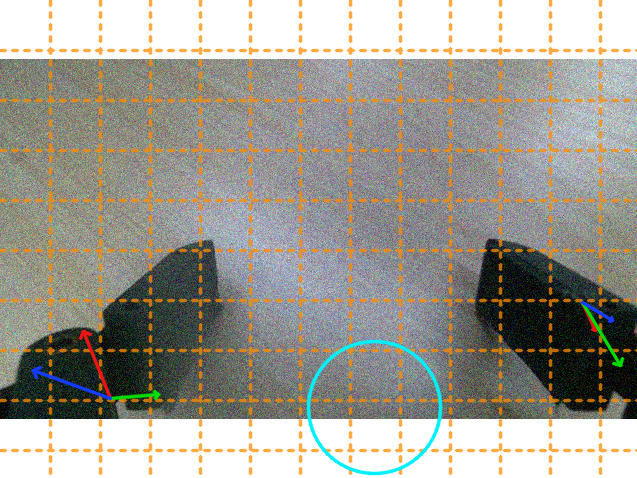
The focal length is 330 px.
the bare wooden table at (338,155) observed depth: 13 centimeters.
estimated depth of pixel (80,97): 14 centimeters.
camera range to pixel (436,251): 11 centimeters.
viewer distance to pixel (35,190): 12 centimeters.
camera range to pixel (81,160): 13 centimeters.
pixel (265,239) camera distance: 11 centimeters.
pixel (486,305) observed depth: 9 centimeters.
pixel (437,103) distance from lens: 14 centimeters.
